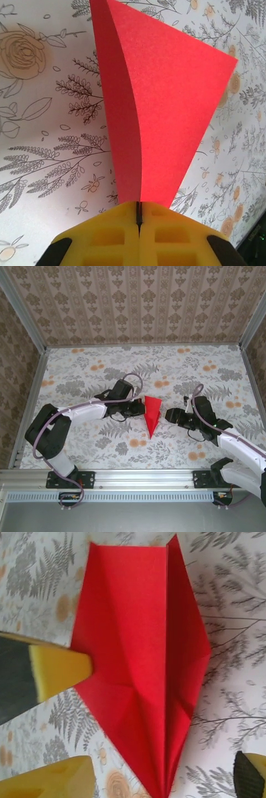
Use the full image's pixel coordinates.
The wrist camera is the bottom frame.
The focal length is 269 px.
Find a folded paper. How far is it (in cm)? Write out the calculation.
Position in the image: (143, 664)
Opposite edges: (91, 659), (202, 680)
Span in pixels = √((202 - 91)² + (680 - 659)²) = 113 px
True span ≈ 7.6 cm
Distance = focal length · true span / span in pixels = 269 · 7.6 / 113 = 18.1 cm
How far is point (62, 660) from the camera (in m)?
0.166
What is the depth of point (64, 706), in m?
0.351
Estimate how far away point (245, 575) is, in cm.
18.6
